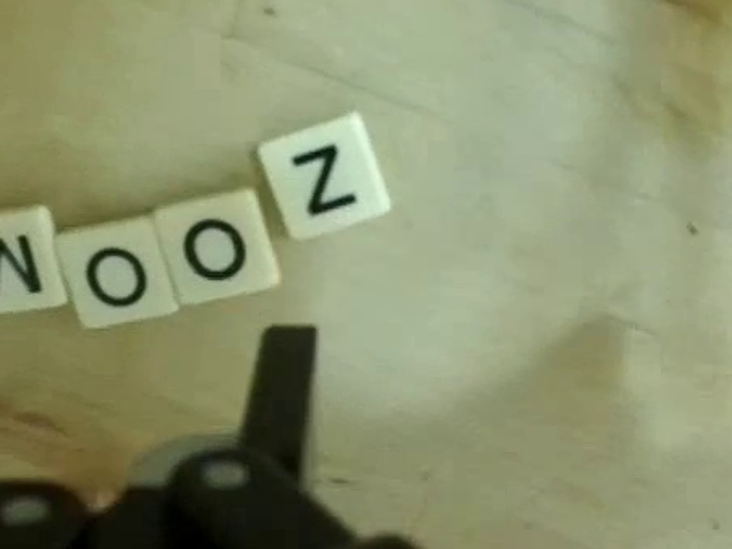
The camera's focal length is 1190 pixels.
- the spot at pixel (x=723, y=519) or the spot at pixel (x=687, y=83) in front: the spot at pixel (x=687, y=83)
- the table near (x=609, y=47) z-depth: 0.200 metres
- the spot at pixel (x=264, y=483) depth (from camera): 0.118 metres
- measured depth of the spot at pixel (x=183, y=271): 0.213 metres
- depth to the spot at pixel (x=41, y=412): 0.228 metres
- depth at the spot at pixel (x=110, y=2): 0.198 metres
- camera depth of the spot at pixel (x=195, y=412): 0.227 metres
